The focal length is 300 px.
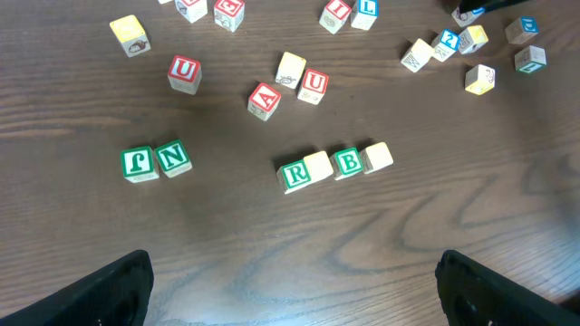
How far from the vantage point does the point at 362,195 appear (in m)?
0.384

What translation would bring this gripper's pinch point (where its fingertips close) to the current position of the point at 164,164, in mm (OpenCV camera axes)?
(-135, -33, 217)

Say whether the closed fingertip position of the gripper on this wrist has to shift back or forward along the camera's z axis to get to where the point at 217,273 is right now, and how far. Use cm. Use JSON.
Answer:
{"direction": "forward", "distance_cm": 23.0}

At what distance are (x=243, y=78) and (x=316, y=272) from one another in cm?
26.2

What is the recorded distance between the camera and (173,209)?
33.2cm

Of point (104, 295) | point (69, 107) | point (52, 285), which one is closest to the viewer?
point (104, 295)

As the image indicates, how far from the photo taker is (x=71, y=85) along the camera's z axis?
1.123 feet

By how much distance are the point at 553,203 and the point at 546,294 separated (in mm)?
137

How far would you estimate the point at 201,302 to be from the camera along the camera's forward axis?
1.031 feet

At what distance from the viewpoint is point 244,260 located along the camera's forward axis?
33.4cm

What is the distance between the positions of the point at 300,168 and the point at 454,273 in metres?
0.264

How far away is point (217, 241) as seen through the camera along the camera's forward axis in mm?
333

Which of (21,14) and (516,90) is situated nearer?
(21,14)

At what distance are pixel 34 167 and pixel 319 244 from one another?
0.327 meters

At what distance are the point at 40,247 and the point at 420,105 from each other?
0.501 metres

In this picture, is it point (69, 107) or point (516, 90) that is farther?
point (516, 90)

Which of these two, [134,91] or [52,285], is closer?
[52,285]

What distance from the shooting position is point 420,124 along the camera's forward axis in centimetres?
43.2

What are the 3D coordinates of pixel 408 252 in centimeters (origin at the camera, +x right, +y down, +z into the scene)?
(15.0, 11.5, 37.8)

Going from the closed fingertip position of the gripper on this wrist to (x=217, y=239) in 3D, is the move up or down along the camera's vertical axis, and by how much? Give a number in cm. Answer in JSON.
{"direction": "down", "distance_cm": 5.3}

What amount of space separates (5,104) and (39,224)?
5.56 inches

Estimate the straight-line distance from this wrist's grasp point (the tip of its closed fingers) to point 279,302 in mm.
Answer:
266

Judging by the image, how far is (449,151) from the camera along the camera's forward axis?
0.431m

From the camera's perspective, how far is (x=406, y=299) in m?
0.362

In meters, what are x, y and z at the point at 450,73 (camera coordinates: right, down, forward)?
(0.254, -0.144, 0.469)

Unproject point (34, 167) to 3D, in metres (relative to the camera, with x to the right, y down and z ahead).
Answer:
(-0.276, 0.005, 0.313)

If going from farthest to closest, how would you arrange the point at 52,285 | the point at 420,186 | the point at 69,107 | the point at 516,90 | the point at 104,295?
the point at 516,90 > the point at 420,186 > the point at 69,107 > the point at 52,285 > the point at 104,295
